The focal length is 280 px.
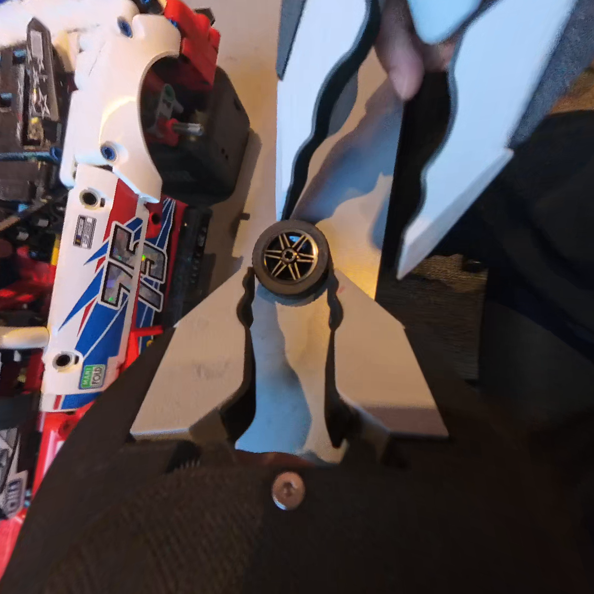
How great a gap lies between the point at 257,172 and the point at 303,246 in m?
0.075

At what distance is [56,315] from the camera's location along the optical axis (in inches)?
4.11

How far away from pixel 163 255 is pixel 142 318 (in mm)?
31

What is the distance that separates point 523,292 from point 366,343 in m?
0.344

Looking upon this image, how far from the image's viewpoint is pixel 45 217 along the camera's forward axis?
0.334 feet

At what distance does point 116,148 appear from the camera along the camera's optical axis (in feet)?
0.341

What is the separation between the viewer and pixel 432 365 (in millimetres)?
80

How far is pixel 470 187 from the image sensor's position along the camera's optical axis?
0.104 m

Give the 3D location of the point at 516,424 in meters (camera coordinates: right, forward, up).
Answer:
(0.246, 0.317, -0.144)

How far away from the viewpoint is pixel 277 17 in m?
0.221

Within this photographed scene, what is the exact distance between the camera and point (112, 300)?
0.113m

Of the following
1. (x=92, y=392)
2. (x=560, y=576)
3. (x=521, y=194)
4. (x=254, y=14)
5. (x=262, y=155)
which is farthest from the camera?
(x=521, y=194)

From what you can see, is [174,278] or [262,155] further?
[262,155]

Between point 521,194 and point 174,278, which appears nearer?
point 174,278

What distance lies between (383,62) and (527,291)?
1.017 feet

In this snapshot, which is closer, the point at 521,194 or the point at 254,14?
the point at 254,14

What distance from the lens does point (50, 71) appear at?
0.105 meters

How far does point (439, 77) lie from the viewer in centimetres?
17.7

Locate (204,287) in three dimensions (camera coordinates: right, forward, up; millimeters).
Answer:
(-60, 176, 6)

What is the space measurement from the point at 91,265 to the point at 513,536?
14.2 centimetres

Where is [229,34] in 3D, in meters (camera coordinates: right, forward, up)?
(-0.057, 0.231, 0.220)

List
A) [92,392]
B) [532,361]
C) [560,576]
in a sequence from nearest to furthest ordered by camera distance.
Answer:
[560,576] → [92,392] → [532,361]

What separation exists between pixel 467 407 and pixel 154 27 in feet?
0.557
